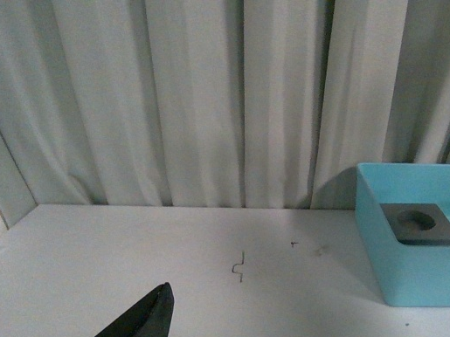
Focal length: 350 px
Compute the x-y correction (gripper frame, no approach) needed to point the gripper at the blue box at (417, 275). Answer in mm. right 159, then down 199
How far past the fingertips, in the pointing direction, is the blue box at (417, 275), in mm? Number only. 243
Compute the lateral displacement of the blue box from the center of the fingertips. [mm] right 159
